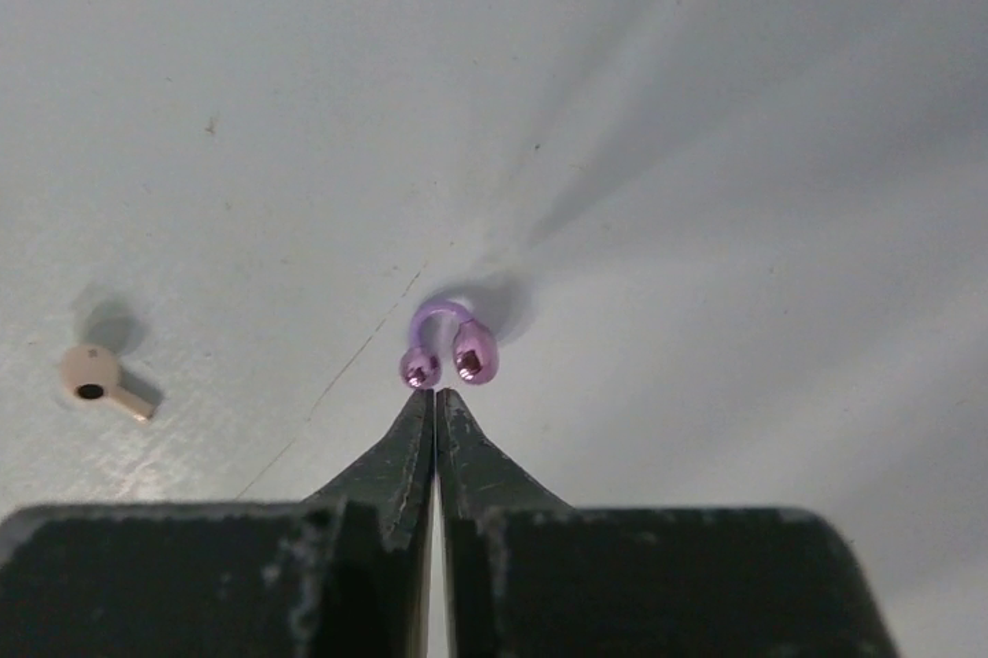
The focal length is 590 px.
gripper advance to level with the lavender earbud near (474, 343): 2.4 cm
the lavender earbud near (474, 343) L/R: right
